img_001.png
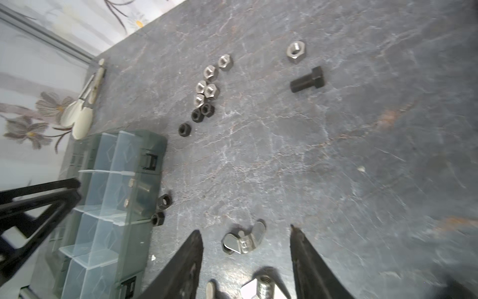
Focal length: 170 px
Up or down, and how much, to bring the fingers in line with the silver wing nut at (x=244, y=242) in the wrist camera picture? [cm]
down by 10.5 cm
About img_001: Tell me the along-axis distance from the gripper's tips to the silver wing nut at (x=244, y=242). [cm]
7.1 cm
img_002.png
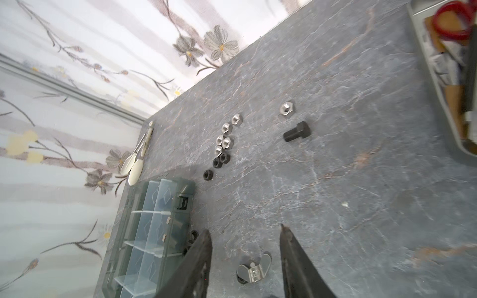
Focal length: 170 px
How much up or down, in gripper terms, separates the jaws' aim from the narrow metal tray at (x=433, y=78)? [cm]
up by 6.5 cm
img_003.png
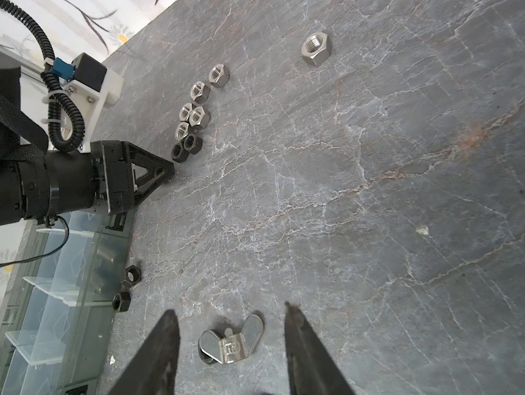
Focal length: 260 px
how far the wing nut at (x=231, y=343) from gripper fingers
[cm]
12.8 cm
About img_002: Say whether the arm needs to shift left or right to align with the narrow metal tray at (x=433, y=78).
right
